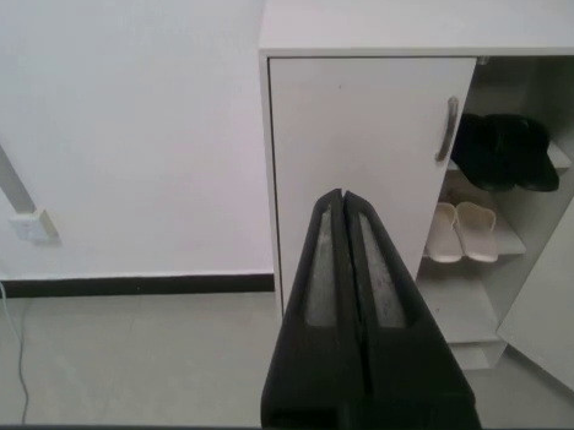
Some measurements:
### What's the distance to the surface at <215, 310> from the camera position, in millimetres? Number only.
1170

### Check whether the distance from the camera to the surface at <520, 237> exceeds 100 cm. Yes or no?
No.

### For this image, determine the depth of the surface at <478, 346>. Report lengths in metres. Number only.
1.039

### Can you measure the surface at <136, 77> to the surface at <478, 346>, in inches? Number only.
41.0

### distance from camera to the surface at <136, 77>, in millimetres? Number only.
810

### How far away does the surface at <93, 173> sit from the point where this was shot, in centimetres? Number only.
95.2

